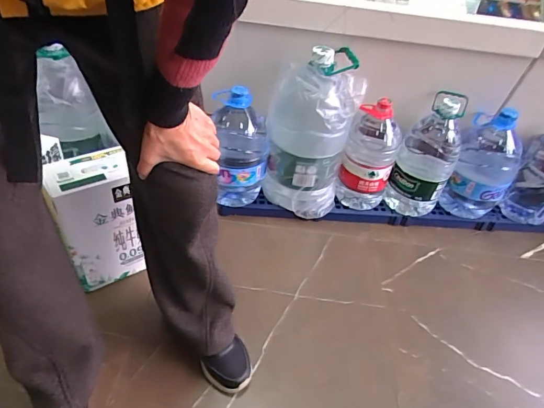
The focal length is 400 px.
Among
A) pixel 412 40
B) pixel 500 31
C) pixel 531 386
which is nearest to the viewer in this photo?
pixel 531 386

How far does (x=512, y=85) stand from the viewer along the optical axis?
1.035m

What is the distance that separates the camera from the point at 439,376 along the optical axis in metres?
0.879

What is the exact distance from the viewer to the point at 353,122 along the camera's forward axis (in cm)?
109.0

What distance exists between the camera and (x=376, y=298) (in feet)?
3.372

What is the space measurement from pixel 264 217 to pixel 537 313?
0.748 m

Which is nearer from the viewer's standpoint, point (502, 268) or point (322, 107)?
point (322, 107)

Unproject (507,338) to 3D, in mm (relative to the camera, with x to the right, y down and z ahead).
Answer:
(556, 316, 946)

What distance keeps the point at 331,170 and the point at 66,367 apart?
0.773 m

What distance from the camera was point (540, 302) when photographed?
104.7cm

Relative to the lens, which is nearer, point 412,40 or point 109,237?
point 109,237

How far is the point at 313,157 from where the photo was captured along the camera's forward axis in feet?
3.473

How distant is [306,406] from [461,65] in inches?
37.43

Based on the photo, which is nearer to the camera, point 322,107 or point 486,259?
point 322,107

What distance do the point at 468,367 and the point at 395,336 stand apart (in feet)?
0.560

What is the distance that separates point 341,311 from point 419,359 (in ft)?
0.659

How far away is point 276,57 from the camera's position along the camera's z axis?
43.08 inches

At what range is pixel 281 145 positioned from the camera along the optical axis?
41.98 inches

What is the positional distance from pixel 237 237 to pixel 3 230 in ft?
2.251

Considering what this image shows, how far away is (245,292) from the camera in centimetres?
97.3

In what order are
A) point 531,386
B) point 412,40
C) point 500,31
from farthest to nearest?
point 412,40, point 500,31, point 531,386

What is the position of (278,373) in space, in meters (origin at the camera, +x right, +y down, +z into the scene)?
(0.014, 0.367, 0.870)

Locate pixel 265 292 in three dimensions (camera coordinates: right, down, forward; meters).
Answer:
(-0.015, 0.222, 1.003)
